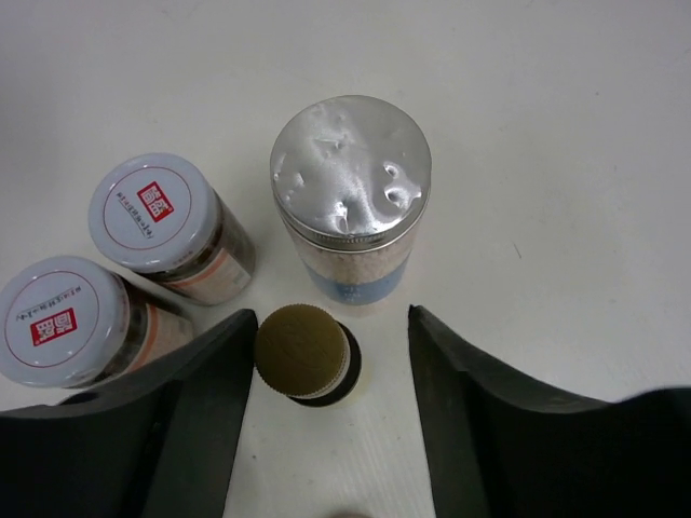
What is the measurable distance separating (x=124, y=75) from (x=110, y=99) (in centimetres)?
2.5

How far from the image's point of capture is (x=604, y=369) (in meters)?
0.262

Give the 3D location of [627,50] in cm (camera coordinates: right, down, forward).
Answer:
(22.3, -16.9, 33.5)

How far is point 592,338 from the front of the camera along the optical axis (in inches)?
10.55

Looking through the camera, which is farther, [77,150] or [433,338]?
[77,150]

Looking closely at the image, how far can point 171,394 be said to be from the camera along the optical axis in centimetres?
7.8

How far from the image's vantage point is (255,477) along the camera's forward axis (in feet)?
0.822

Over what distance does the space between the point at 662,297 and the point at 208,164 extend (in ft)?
1.067

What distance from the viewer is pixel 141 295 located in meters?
0.227

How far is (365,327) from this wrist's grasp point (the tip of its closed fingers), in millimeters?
130

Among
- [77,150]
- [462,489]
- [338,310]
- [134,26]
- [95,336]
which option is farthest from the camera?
[134,26]

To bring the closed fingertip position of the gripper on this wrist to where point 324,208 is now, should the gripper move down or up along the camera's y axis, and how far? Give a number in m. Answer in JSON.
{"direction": "up", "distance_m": 0.037}

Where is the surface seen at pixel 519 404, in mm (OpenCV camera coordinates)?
(27, 22, 66)

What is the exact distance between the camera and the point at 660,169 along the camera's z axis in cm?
30.2

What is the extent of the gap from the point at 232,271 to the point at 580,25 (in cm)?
33.8

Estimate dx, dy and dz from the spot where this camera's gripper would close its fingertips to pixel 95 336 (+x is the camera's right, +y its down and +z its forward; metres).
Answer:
(-0.107, 0.014, 0.039)

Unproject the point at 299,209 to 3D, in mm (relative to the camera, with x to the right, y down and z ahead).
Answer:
(-16, -17, 143)

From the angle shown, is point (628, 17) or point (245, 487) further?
point (628, 17)

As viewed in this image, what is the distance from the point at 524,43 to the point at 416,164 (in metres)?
0.268

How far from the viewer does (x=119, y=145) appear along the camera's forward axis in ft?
1.067

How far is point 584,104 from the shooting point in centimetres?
32.1

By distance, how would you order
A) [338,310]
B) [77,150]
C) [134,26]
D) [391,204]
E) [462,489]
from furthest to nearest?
[134,26] > [77,150] > [338,310] > [391,204] > [462,489]

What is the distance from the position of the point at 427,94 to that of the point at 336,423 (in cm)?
24.8

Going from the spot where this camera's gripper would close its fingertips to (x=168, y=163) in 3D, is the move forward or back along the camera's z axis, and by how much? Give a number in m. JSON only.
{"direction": "forward", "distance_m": 0.064}

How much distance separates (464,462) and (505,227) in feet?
0.787

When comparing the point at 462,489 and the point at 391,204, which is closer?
the point at 462,489

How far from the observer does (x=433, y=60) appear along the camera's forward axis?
1.110ft
